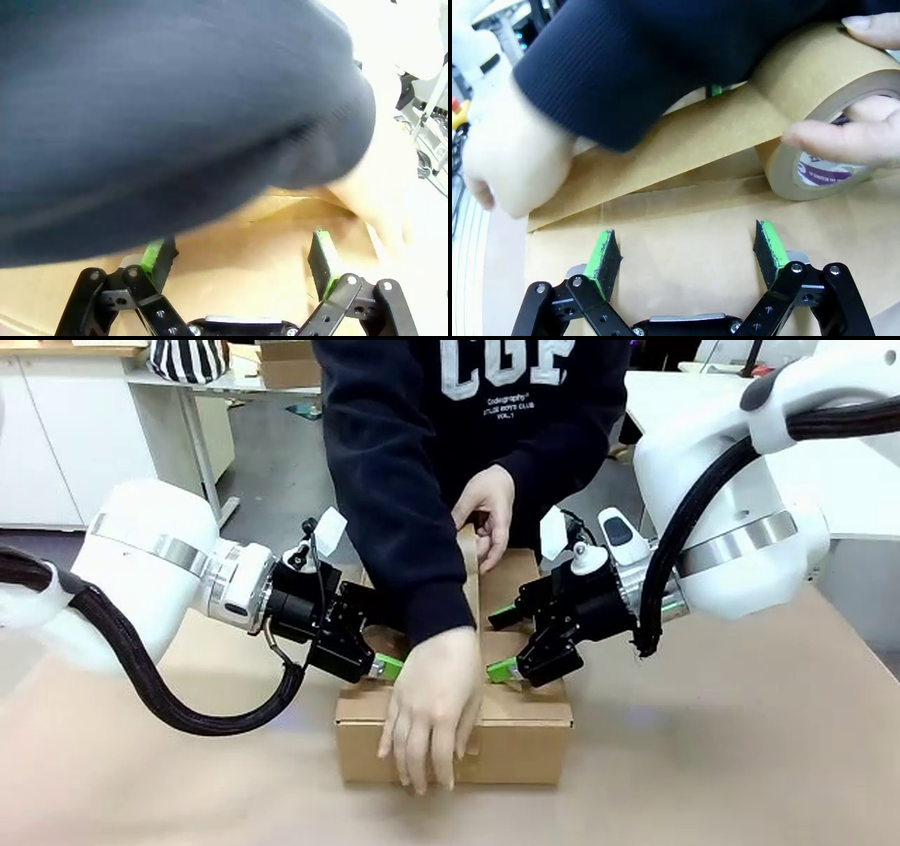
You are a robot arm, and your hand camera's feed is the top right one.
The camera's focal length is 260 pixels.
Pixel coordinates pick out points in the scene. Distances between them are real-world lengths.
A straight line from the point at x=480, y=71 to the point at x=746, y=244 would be 0.632 metres long.
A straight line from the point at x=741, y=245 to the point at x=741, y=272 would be 0.017 metres long.
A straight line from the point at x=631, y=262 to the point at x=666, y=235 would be 0.027 metres long.
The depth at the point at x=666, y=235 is 0.153 metres.
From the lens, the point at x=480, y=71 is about 0.435 metres away.
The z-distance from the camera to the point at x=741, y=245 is 0.142 metres.
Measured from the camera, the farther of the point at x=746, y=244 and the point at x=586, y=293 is the point at x=746, y=244.
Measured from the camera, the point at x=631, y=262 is 0.144 metres away.
